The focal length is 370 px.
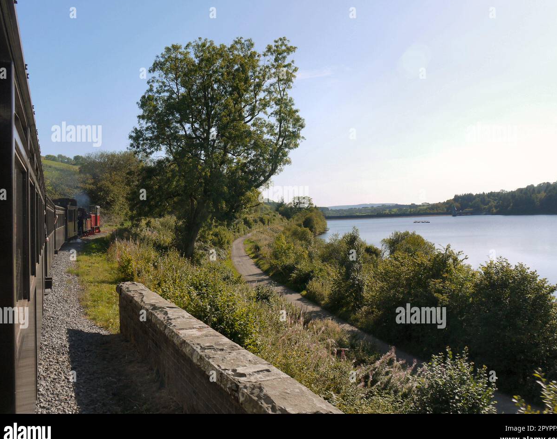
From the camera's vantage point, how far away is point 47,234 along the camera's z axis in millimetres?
8780

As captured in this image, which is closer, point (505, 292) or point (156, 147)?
point (505, 292)

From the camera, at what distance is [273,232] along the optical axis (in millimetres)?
52155

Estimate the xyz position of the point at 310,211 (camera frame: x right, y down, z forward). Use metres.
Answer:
(5.62, -1.38, 65.36)

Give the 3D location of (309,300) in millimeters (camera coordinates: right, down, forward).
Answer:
(1618, 4242, 19423)

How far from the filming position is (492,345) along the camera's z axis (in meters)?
10.1

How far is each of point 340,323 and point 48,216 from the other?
1126cm

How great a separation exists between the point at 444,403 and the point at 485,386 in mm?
721

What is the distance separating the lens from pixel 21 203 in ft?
10.2

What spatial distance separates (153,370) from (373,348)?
888 cm

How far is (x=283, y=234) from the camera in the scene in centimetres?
4026

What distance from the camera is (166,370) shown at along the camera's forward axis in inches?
182

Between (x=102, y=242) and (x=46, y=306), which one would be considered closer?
(x=46, y=306)

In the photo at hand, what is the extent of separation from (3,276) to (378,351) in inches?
465

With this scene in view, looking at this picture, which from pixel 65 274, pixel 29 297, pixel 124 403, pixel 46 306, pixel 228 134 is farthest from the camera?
pixel 228 134

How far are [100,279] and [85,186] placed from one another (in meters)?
37.6

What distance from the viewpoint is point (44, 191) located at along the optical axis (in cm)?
873

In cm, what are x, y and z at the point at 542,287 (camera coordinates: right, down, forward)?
(708, 181, 982)

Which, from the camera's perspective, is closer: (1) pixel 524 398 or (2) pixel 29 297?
(2) pixel 29 297

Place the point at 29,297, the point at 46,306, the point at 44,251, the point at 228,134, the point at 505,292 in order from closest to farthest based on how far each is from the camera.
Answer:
the point at 29,297
the point at 44,251
the point at 46,306
the point at 505,292
the point at 228,134

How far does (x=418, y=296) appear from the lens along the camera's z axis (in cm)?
1313

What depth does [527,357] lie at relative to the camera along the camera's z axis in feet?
30.8

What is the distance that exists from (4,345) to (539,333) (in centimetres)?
1129
